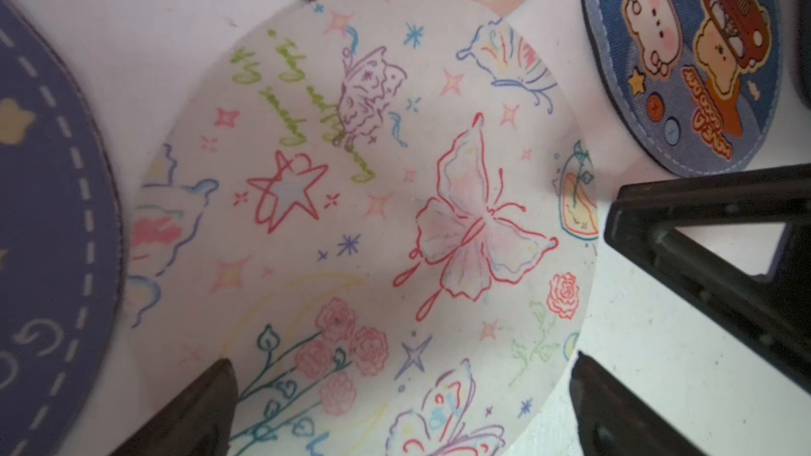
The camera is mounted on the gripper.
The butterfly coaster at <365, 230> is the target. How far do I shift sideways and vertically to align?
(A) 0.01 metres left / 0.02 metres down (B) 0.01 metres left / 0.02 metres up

B

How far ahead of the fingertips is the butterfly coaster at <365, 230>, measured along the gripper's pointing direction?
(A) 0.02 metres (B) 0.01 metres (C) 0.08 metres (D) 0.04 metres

D

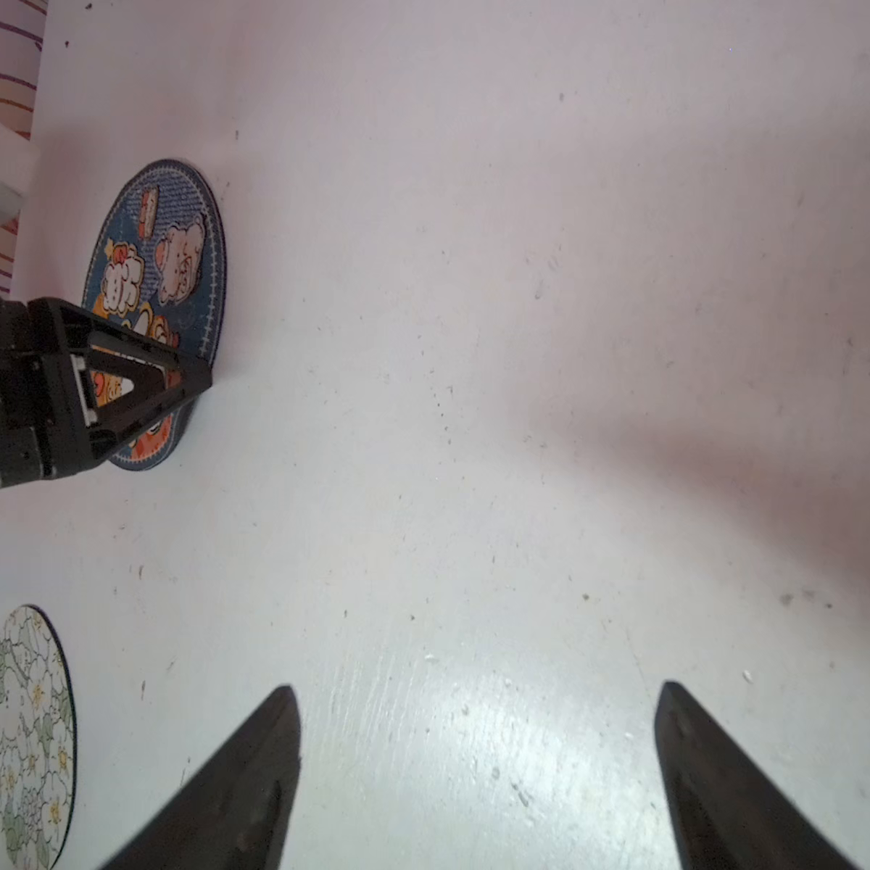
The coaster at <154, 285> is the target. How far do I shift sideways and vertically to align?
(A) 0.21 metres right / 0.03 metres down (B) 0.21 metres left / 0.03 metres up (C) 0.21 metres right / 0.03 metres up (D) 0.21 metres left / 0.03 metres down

B

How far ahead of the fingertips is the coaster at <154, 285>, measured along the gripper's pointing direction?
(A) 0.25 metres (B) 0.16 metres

A

